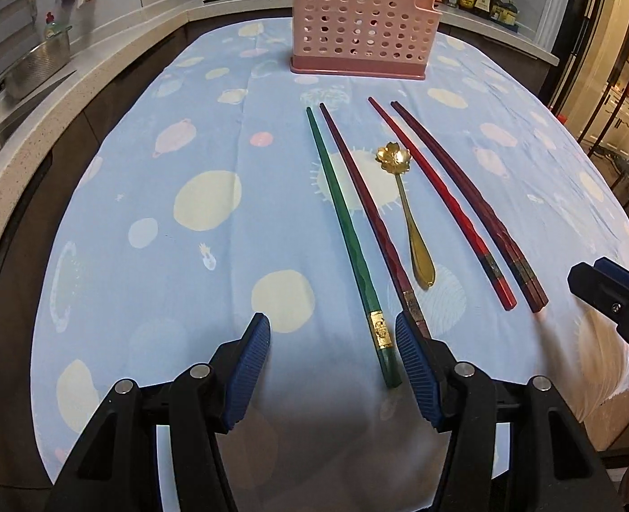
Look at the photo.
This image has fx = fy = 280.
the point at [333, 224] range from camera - 0.17 m
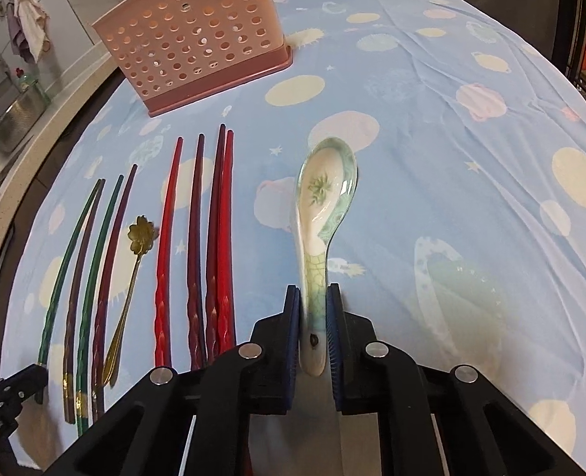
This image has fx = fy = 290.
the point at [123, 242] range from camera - 0.20 m
